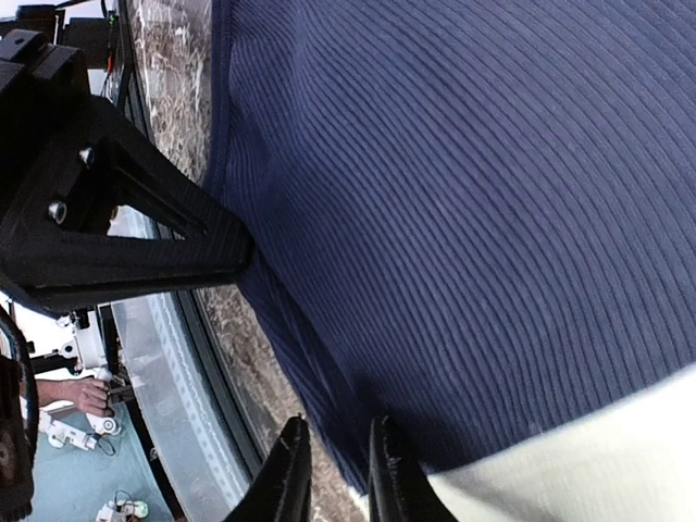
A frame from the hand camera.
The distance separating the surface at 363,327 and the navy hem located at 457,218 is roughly 4 cm.
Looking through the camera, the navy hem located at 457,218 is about 7 cm away.
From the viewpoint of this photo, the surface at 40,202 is 8 cm away.
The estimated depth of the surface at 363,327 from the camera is 9 cm.
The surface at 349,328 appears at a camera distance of 9 cm.
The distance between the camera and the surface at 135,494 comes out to 69 cm.
